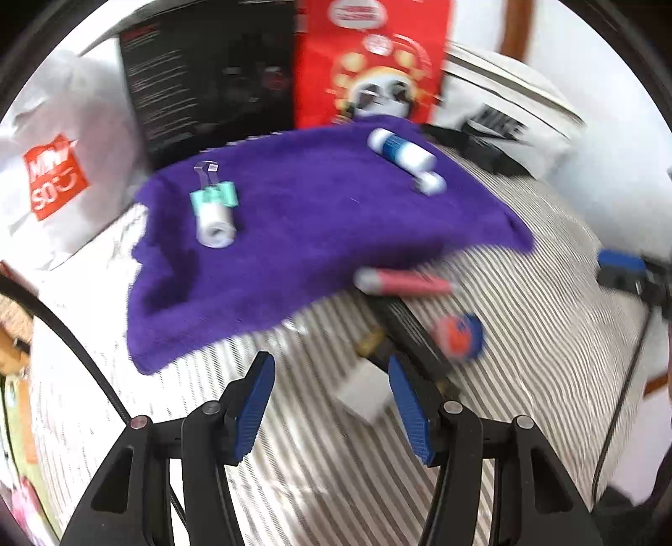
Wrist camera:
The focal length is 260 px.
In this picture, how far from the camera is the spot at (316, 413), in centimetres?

roughly 14.7 centimetres

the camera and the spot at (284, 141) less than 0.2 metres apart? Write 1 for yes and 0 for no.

0

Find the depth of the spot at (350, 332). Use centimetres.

roughly 17.7 centimetres

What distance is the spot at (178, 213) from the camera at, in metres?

roughly 0.221 metres

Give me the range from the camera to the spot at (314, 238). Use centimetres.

roughly 21.5 centimetres

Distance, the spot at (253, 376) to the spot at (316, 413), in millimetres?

roughly 70 millimetres

